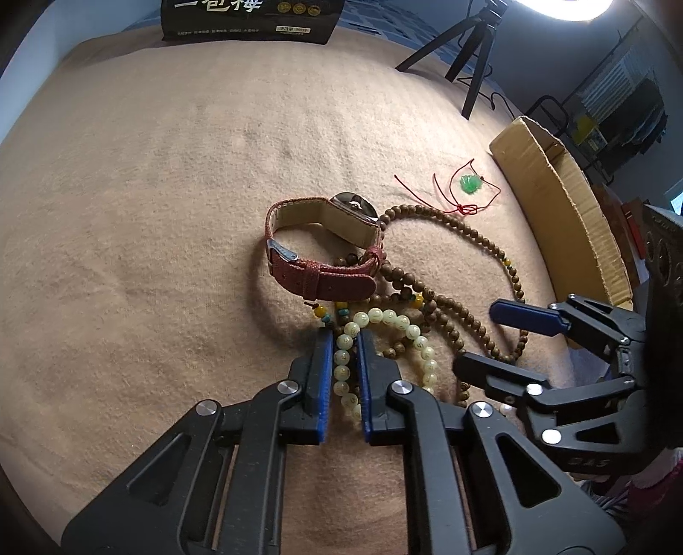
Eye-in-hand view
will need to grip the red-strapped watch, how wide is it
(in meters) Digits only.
0.052
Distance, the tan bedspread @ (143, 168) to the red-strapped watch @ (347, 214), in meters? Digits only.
0.136
